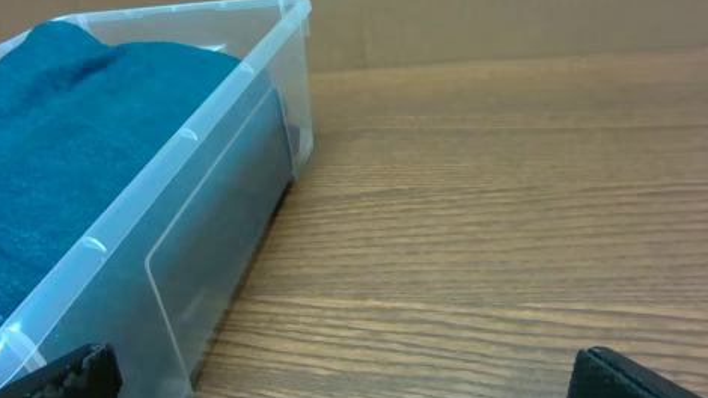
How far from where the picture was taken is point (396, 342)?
29.2cm

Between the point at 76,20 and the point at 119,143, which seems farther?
the point at 76,20

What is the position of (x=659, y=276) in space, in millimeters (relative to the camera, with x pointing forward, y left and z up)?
(307, -190, -48)

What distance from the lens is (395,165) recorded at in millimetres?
441

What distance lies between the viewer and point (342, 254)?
35.8cm

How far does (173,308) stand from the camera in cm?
25.2

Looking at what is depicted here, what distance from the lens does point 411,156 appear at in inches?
17.68

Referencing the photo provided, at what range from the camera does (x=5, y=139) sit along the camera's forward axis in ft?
1.100

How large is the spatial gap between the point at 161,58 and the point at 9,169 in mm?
156

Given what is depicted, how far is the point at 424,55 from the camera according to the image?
60.8cm

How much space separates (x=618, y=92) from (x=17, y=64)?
1.794 feet

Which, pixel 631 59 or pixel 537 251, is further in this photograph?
pixel 631 59

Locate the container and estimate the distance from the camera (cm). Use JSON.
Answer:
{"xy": [190, 210], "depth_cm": 25.9}

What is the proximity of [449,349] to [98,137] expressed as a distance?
24.1 cm

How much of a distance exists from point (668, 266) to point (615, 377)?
280 millimetres

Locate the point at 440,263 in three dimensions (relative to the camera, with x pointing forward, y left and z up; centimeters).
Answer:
(33.9, -6.0, -4.4)

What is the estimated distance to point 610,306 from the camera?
0.294 metres
